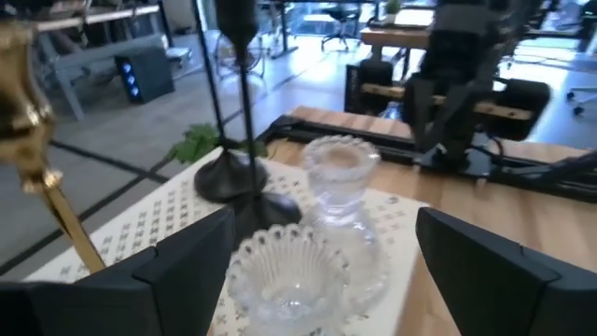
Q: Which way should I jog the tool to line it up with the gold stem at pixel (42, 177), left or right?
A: left
